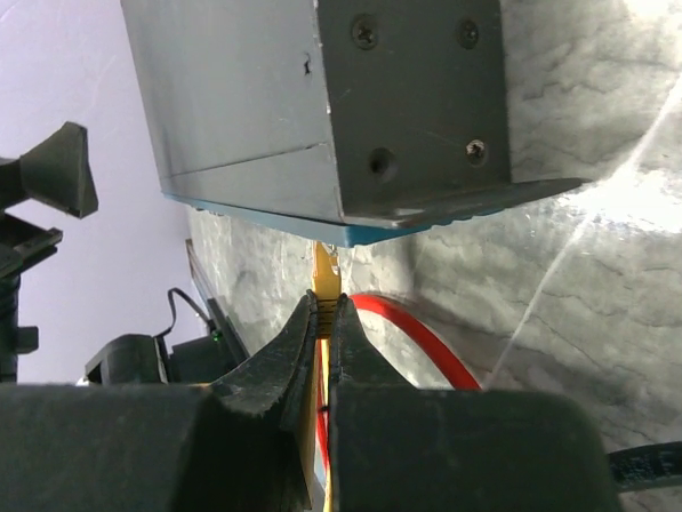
more remote of pixel (119,165) and the yellow plug:
pixel (119,165)
pixel (416,170) distance to camera:
9.0cm
